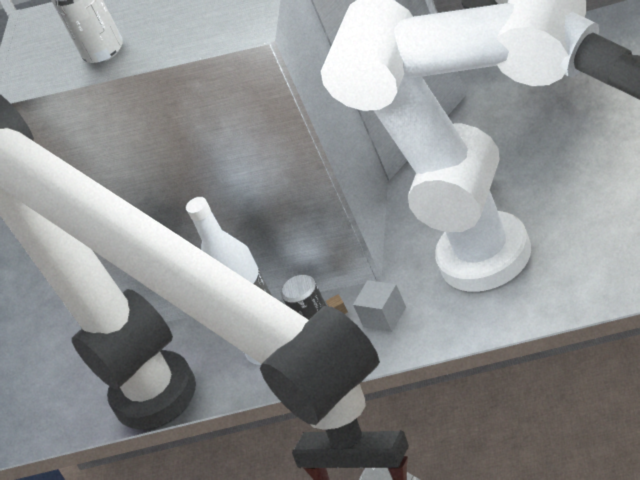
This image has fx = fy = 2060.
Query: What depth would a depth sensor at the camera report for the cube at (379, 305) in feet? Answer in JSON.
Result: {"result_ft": 9.9}
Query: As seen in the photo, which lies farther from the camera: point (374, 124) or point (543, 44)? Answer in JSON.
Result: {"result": "point (374, 124)"}
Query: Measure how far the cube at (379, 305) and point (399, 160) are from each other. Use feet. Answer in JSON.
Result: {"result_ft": 1.2}
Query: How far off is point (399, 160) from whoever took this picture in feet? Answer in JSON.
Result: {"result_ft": 10.8}
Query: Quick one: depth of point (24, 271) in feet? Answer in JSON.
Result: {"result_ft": 11.2}
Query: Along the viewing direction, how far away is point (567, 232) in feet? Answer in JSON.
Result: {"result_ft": 10.0}
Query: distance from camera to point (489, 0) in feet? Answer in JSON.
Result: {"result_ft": 10.7}
